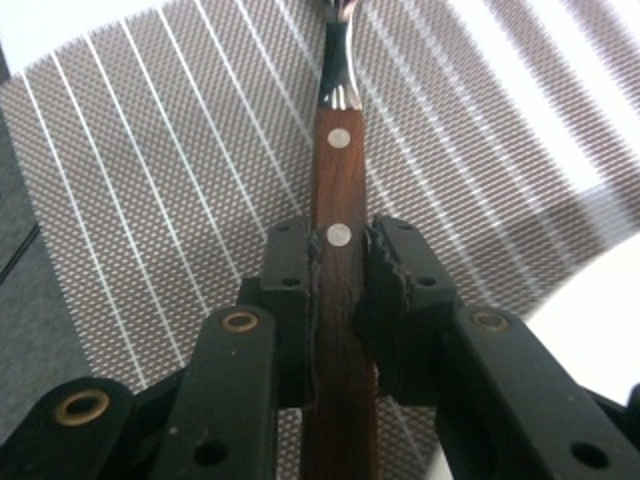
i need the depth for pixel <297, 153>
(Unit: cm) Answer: about 13.6 cm
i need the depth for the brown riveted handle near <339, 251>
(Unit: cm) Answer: about 9.9 cm
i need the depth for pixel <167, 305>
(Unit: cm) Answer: about 12.9 cm
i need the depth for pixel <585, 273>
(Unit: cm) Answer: about 9.5 cm
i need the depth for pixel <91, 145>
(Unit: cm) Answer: about 13.7 cm
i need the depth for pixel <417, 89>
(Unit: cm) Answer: about 13.9 cm
